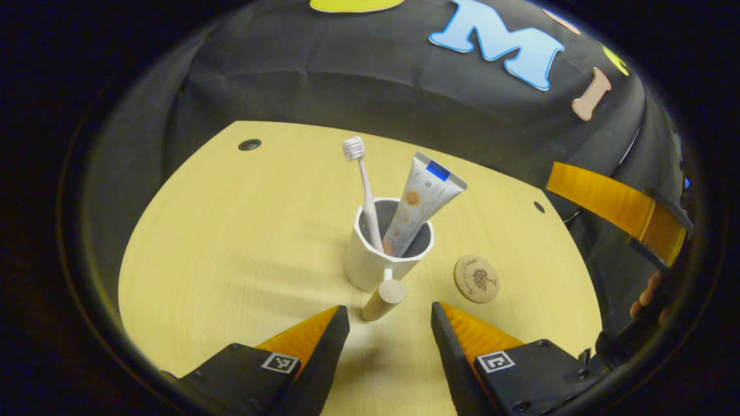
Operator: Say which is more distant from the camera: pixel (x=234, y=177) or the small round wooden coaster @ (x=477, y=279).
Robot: Pixel (x=234, y=177), I'd say.
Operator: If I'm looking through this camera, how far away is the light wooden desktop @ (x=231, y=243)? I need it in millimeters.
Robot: 233 millimeters.
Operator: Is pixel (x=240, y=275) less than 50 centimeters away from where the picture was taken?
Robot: yes
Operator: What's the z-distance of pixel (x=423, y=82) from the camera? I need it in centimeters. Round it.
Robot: About 41 centimeters.
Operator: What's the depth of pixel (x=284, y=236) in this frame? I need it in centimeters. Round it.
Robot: Somewhere near 26 centimeters.
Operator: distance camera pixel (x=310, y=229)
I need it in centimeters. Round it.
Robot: Maybe 28 centimeters.
